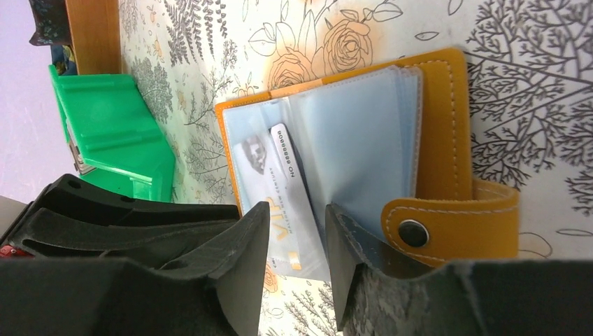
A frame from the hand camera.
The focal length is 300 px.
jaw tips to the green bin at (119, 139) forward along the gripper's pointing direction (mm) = 131
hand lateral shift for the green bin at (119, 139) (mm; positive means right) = -177
